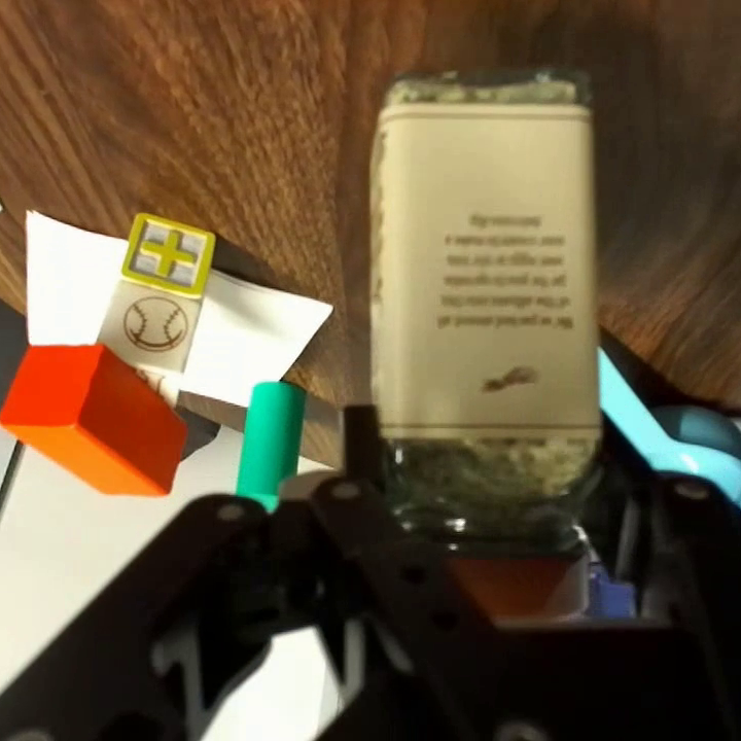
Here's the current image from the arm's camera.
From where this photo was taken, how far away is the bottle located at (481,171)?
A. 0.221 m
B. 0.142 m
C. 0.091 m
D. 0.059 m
B
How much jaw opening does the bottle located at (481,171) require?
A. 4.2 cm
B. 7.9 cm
A
